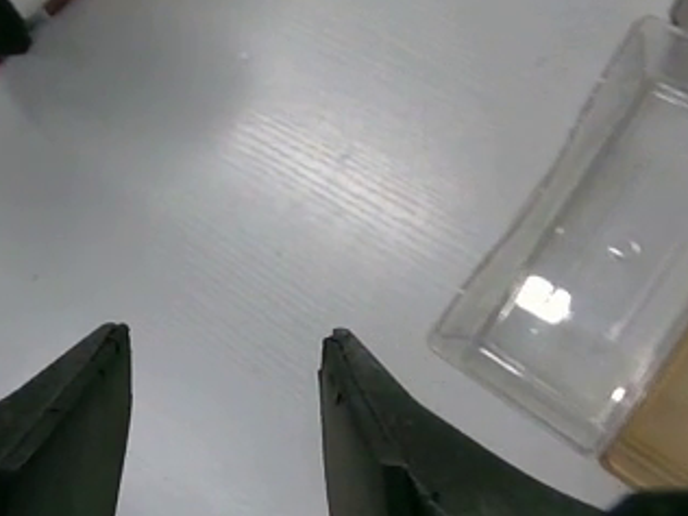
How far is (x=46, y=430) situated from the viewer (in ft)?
0.307

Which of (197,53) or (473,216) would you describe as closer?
(473,216)

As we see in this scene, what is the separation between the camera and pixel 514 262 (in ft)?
1.368

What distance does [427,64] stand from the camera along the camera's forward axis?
0.434 metres

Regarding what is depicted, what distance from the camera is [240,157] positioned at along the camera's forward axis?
45.7cm

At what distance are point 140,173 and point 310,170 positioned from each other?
10.0 centimetres

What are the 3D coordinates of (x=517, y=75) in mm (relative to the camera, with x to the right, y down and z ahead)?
(83, -89, 423)

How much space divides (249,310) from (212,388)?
0.047m

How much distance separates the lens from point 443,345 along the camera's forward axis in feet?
1.386

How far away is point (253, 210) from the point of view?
45.3 centimetres

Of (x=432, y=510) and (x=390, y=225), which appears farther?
(x=390, y=225)

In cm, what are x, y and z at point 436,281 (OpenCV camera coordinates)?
(4.4, 1.1, 42.7)

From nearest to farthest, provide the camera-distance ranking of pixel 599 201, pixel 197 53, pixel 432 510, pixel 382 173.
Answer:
pixel 432 510, pixel 599 201, pixel 382 173, pixel 197 53

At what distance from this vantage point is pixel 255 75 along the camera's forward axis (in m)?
0.457

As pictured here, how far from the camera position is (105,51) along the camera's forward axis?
482mm

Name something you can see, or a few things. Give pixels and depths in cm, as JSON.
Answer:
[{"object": "box", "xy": [630, 231], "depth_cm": 40.5}]

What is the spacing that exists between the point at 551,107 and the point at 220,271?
0.186m

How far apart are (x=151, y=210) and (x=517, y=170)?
0.644 ft
